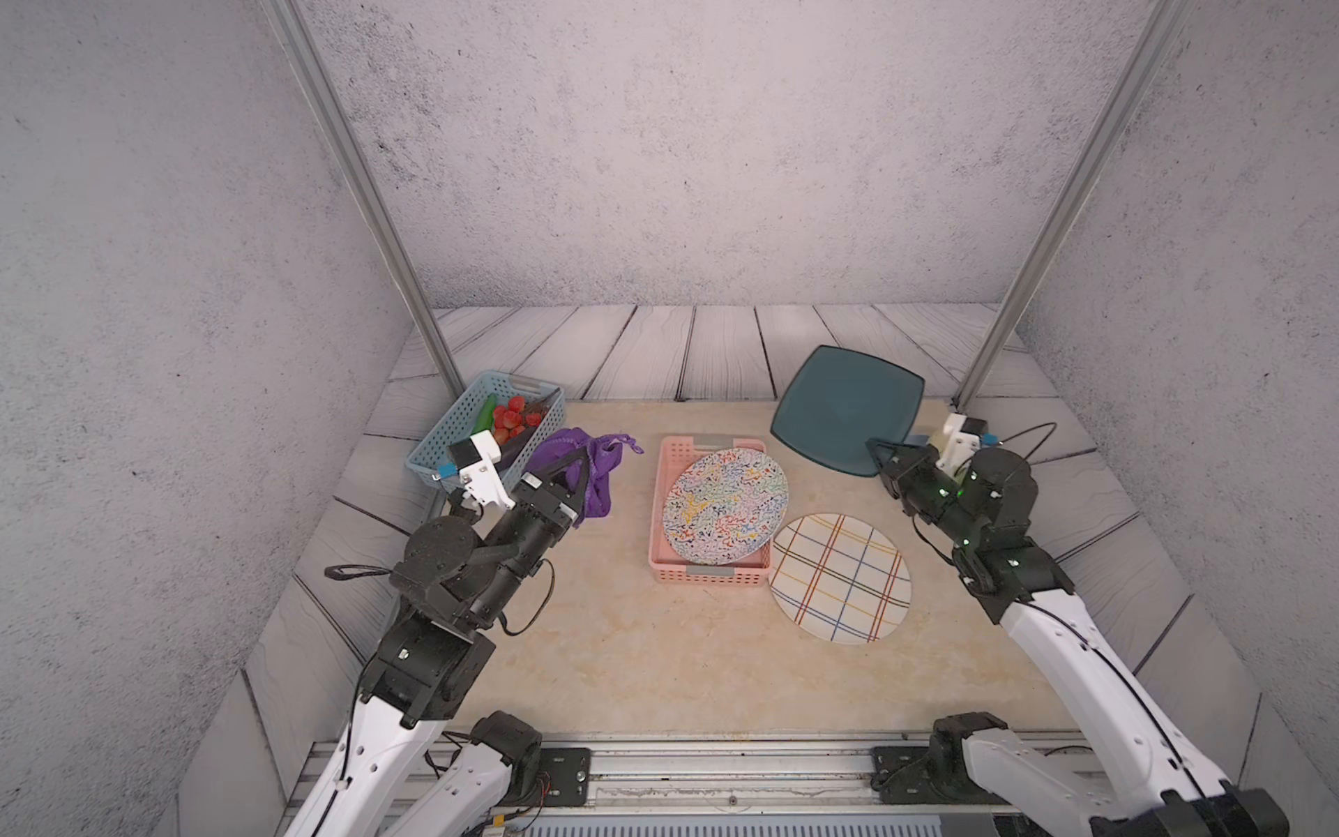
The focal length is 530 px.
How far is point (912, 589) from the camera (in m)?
0.923
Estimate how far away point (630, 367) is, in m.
1.203
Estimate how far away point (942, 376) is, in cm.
123.0
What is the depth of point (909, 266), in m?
1.017
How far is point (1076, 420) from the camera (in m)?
0.920
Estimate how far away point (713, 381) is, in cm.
123.7
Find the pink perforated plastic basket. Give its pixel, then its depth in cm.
(668, 561), 96.9 cm
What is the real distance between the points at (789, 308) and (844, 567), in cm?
52.3
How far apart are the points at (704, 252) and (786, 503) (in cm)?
49.2
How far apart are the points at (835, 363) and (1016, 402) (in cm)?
55.0
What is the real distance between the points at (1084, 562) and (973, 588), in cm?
52.2
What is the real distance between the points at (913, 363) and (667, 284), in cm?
58.7
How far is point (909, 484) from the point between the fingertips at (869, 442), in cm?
10.4
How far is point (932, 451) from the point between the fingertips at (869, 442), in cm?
11.2
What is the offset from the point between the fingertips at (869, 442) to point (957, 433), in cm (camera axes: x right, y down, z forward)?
9.0, -1.2, -6.8
